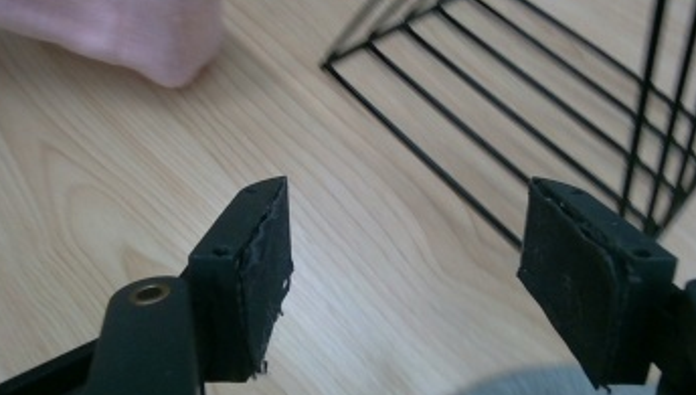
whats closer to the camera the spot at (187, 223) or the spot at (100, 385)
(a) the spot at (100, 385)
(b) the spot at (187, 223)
a
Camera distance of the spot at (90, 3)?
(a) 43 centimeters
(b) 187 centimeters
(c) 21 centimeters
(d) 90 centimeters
c
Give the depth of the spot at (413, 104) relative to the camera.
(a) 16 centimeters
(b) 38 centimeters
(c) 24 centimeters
c
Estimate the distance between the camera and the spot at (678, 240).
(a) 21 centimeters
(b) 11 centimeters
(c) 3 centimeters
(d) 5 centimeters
a
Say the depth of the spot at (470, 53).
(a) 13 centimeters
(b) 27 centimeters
b
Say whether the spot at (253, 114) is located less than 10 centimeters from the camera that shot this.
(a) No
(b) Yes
a
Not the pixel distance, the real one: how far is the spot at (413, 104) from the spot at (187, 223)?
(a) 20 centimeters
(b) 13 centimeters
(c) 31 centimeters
b
